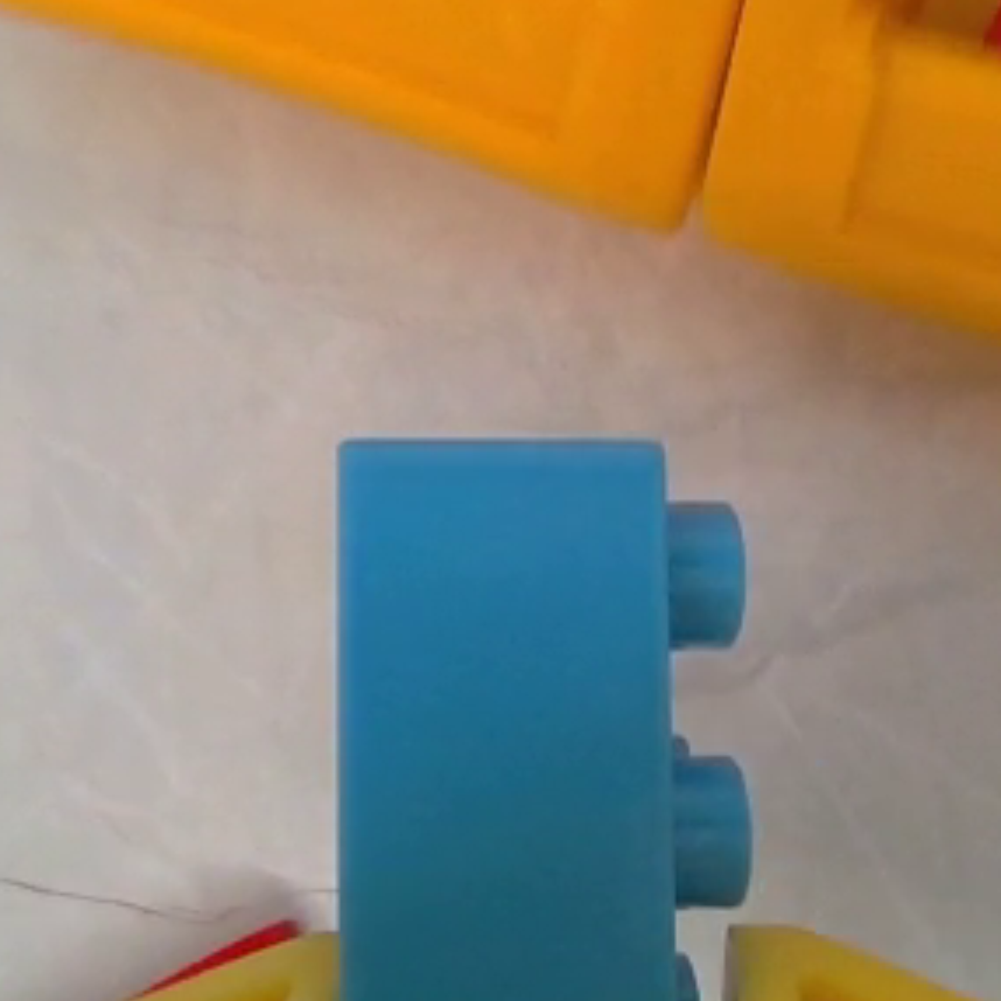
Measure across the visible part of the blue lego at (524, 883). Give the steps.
True size ≈ 2.4 cm
Edges: (341, 883), (743, 883)
Size in the image = 743 − 341 = 402 px
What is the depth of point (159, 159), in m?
0.20
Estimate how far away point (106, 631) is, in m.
0.19
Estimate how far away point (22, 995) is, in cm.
17.8
